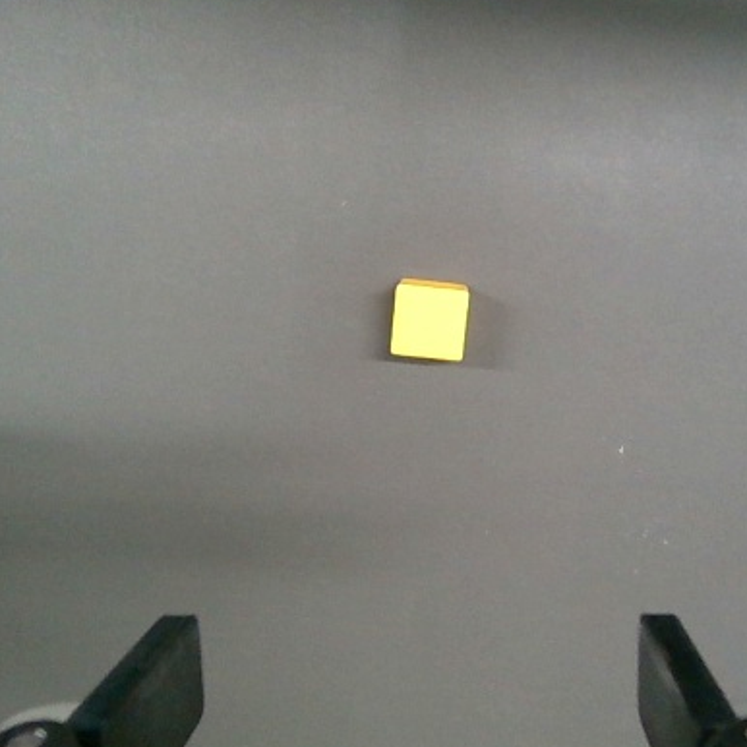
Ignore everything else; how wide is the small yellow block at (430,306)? Approximately 50 mm.
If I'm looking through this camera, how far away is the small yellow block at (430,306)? It's 520 mm away.
